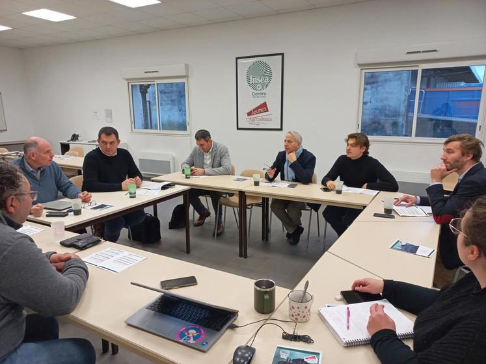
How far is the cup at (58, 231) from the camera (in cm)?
219.4
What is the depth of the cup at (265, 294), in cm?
143.0
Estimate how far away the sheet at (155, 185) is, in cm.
373.1
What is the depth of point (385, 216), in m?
2.597
